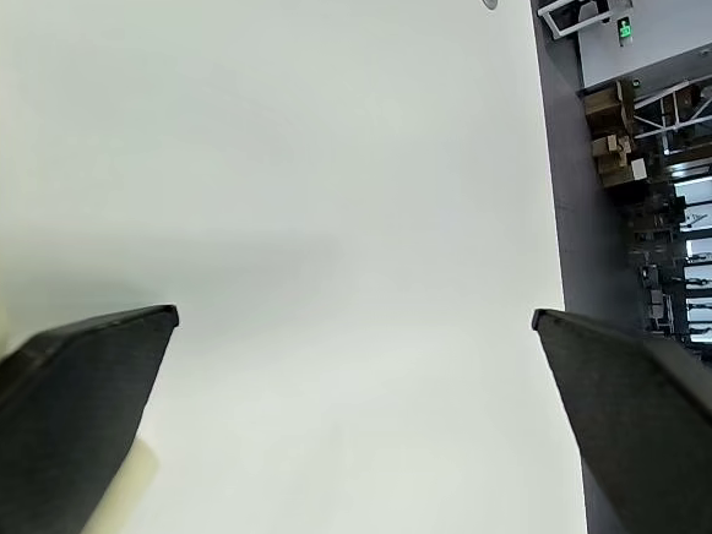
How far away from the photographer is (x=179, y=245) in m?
0.11

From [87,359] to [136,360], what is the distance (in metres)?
0.02

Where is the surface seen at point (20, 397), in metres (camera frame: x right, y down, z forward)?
(-0.047, 0.018, 0.051)

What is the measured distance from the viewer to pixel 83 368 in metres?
0.06

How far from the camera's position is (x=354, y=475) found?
153 millimetres

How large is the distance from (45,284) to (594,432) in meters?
0.13

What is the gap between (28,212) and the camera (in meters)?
0.09

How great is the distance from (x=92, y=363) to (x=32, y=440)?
0.050 feet

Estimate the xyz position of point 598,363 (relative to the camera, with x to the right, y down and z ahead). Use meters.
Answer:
(0.047, 0.019, 0.071)

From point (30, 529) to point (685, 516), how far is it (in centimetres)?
9.6

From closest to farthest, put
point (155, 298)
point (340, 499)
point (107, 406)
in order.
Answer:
point (107, 406)
point (155, 298)
point (340, 499)

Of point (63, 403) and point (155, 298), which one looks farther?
point (155, 298)

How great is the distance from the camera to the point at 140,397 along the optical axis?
0.08 meters

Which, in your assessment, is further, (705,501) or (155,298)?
(155,298)

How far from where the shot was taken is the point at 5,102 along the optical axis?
0.09 meters

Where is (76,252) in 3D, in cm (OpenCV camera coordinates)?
(-7.1, -0.3, 9.6)

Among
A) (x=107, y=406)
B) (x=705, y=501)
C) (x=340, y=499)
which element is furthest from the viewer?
(x=340, y=499)

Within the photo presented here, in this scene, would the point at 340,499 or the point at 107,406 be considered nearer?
the point at 107,406

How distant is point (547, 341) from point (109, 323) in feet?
0.32

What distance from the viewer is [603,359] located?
0.07m

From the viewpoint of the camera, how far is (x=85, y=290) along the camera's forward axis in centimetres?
9.5

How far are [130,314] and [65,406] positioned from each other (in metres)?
0.02

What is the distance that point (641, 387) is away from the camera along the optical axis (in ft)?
0.19
